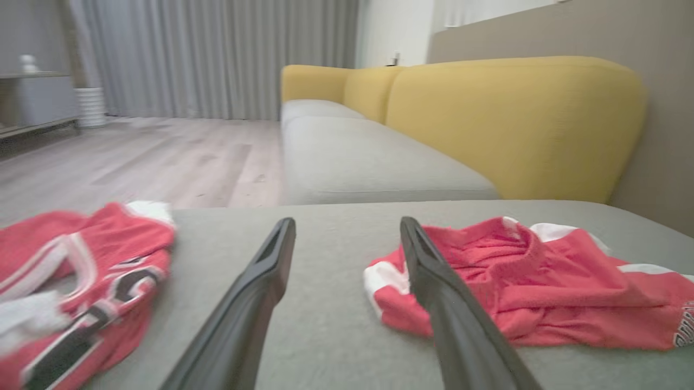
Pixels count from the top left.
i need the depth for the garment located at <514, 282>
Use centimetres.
I'd estimate 23.6 cm.

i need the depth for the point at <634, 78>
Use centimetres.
I'd estimate 60.4 cm.

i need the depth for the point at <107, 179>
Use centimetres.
I'd estimate 140.5 cm.

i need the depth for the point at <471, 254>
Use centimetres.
I'd estimate 27.7 cm.

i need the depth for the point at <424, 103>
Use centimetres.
I'd estimate 121.2 cm.

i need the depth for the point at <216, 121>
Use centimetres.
I'd estimate 316.1 cm.

